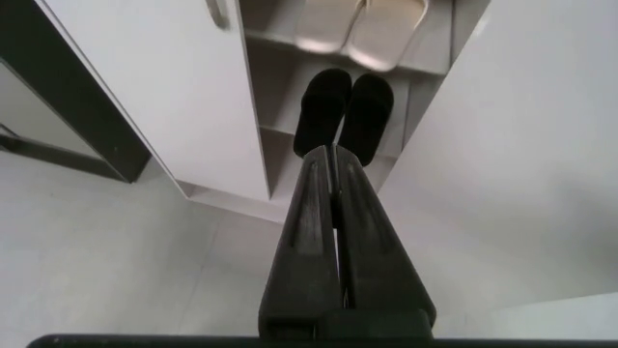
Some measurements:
- d_depth(the surface at <256, 274>, the black slippers at <344, 110>): 23.5 centimeters
- the surface at <533, 321> z-depth: 82.9 centimeters
- the surface at <224, 275> range from camera: 90.9 centimeters
- the surface at <192, 330> z distance from camera: 82.7 centimeters
- the surface at <123, 163> depth estimate: 94.6 centimeters
- sensor-to-surface at <44, 204> distance: 102.5 centimeters
- the surface at <116, 225> range from camera: 98.6 centimeters
